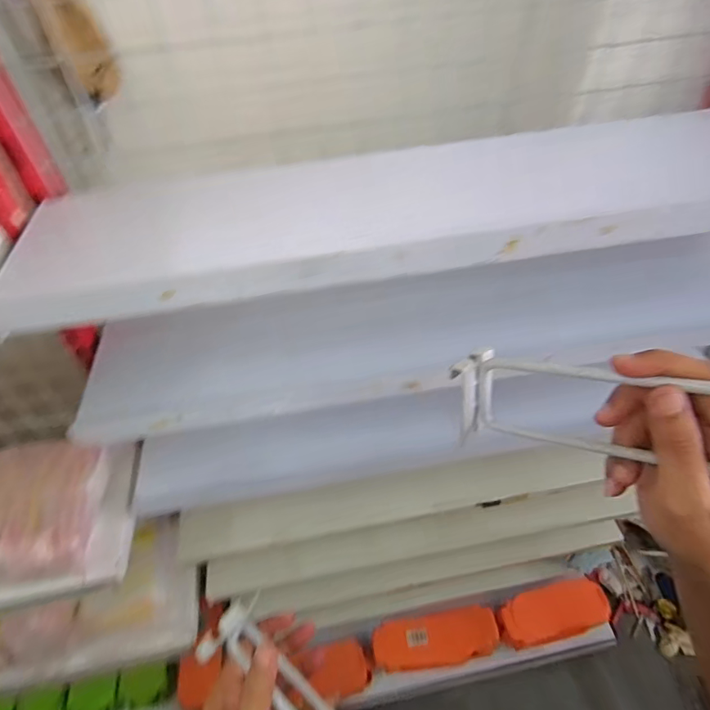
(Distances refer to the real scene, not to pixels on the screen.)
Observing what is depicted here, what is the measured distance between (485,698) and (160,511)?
1106mm

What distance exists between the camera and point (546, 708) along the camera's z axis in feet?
4.035

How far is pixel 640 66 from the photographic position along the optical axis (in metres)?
0.607

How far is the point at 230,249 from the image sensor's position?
0.623 meters

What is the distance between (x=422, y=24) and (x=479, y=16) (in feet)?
0.212

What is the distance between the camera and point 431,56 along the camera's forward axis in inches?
21.72

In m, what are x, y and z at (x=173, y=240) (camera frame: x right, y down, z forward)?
(-0.227, -0.143, 0.599)

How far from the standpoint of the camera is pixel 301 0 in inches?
19.38

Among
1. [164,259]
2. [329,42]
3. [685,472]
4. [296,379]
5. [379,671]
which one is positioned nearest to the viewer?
[685,472]

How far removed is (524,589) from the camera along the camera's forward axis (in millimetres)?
1227

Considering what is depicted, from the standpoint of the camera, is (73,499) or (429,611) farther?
(429,611)

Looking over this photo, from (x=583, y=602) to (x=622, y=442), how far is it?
1200 mm

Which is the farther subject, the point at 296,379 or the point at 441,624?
the point at 441,624

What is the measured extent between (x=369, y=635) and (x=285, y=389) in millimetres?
914

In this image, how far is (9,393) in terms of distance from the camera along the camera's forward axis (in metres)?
0.739

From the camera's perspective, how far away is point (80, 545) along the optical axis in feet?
1.906

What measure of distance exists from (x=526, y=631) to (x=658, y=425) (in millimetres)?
1210

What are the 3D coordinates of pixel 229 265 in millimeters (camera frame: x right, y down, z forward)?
(-165, -117, 626)

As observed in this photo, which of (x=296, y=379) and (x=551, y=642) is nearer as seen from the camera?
(x=296, y=379)

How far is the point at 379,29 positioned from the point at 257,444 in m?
0.523

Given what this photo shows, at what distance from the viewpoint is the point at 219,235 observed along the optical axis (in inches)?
24.18

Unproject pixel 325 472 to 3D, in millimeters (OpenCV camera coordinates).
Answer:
(-40, 163, 663)

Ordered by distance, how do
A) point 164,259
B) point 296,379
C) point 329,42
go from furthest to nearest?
point 296,379 > point 164,259 > point 329,42
